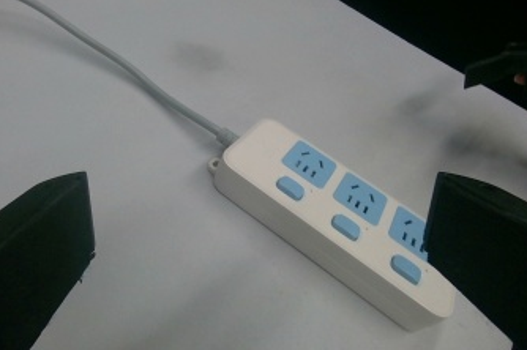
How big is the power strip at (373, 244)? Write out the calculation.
Physical size: about 16.2 cm
Opposite edges: (236, 142), (453, 303)
Size in pixels = sqrt((453 - 236)^2 + (303 - 142)^2) = 270 px
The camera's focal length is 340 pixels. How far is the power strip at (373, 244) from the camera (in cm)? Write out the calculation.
Depth = focal length * physical size / size in pixels = 340 * 16.2 / 270 = 20.4 cm
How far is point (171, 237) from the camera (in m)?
0.21
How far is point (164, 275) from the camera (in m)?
0.19
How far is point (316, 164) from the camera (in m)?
0.24
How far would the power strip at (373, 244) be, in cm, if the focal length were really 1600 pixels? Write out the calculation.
Depth = focal length * physical size / size in pixels = 1600 * 16.2 / 270 = 96.0 cm
